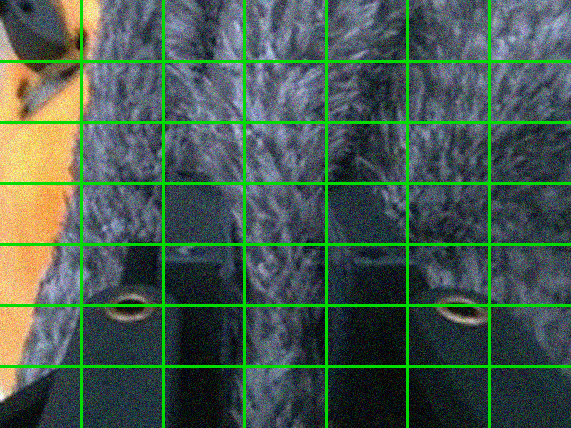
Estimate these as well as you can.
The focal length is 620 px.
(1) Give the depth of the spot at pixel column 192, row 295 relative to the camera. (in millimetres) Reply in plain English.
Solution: Roughly 73 mm.
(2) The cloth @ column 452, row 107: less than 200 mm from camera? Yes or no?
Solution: Yes.
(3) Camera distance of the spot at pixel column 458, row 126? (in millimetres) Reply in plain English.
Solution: 94 mm or so.
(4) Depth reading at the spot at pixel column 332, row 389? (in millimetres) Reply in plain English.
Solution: The spot at pixel column 332, row 389 sits about 81 mm away.
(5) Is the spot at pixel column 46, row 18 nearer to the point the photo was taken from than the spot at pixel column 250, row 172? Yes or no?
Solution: No.
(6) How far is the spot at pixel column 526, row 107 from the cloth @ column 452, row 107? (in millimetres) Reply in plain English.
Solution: Estimated: 10 mm.
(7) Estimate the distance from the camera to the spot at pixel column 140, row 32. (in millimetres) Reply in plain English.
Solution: 90 mm from the camera.
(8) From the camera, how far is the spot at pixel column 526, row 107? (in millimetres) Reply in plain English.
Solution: That's 94 mm.
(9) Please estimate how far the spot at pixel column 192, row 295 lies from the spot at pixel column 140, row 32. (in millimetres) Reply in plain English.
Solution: About 42 mm, straight-line.
